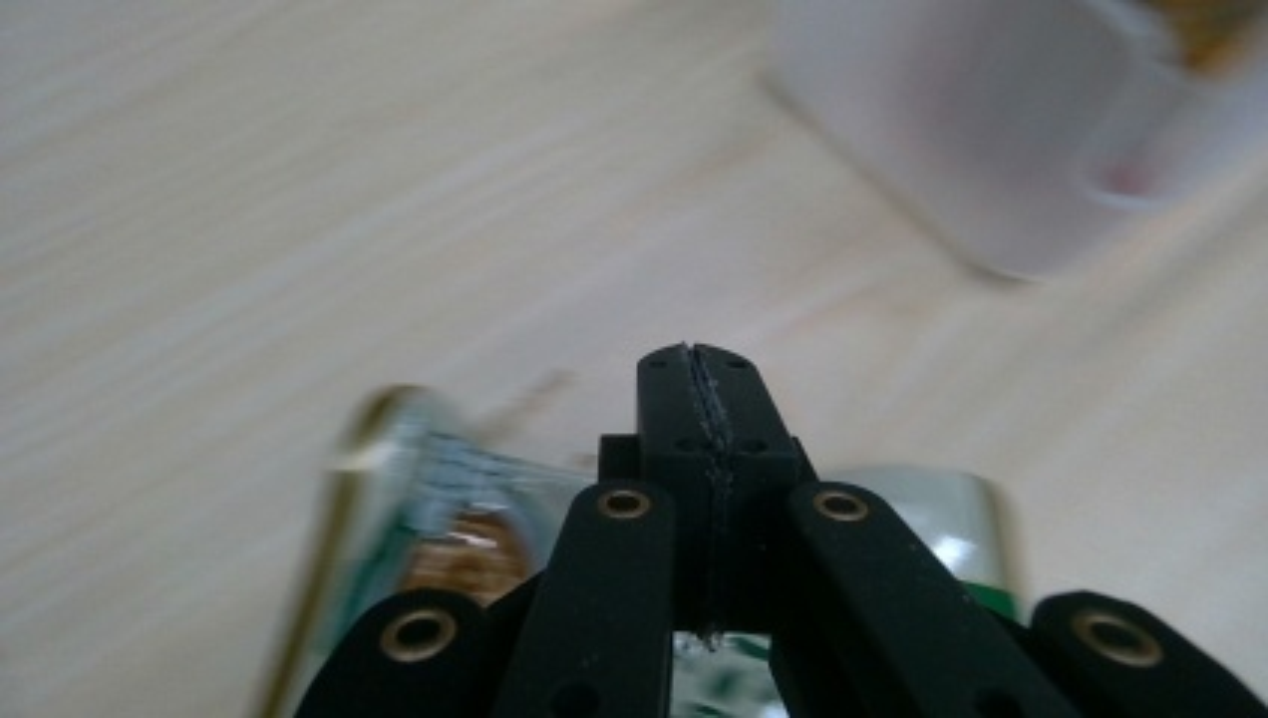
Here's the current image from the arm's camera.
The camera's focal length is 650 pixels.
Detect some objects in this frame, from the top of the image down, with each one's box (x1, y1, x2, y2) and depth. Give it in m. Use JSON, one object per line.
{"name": "white plastic container", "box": [775, 0, 1268, 278], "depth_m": 0.193}
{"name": "green snack packet", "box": [260, 386, 1014, 718], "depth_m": 0.157}

